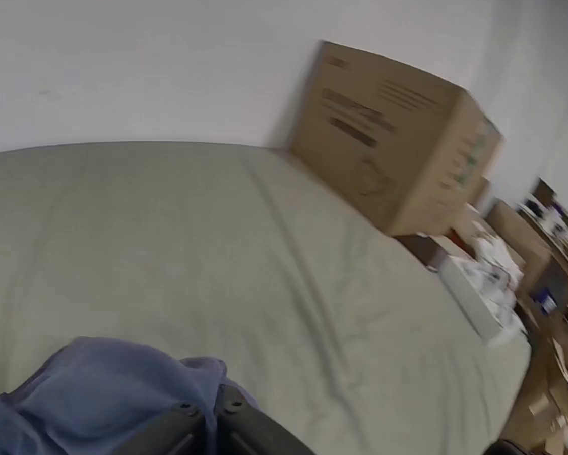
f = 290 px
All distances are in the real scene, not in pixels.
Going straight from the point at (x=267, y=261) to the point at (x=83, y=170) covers 52.5cm.
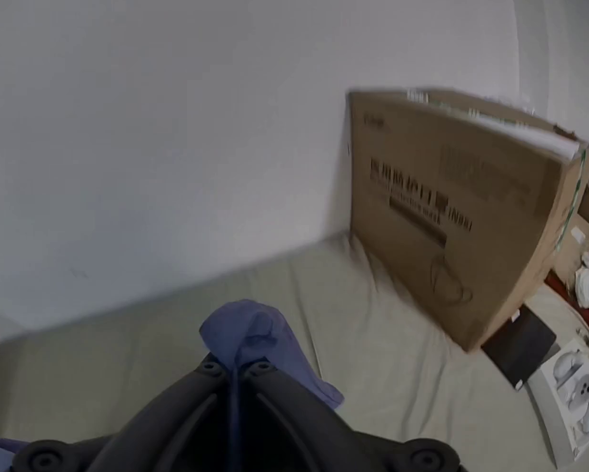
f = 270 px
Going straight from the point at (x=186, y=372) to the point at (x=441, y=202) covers 71.7cm.
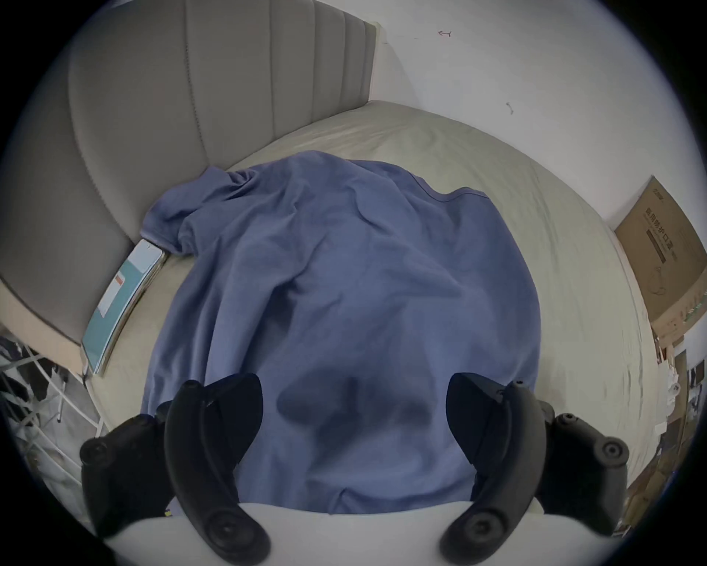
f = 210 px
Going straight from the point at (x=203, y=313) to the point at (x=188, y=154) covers 23.0cm.
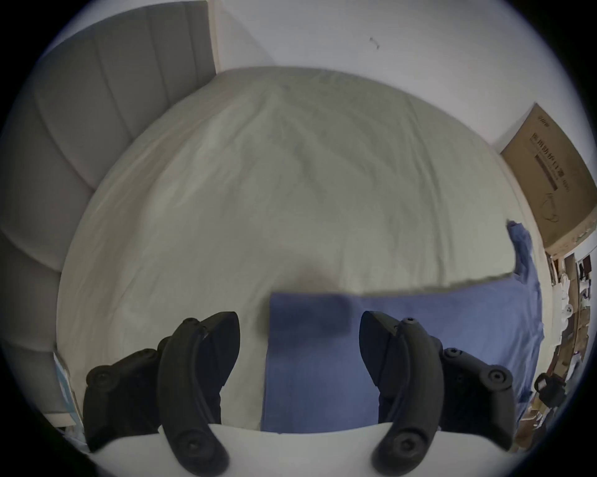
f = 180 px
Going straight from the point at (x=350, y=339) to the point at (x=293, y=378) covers 5.0cm.
